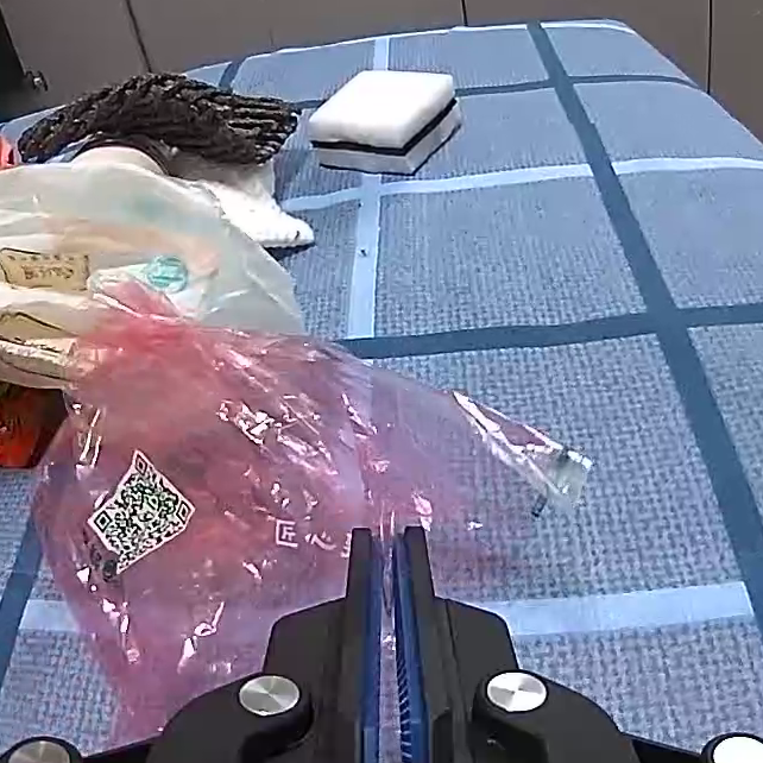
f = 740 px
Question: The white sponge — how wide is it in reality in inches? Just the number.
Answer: 2.9

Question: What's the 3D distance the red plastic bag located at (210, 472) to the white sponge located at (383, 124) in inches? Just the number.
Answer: 8.6

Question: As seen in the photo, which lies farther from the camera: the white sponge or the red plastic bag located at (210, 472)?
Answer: white sponge

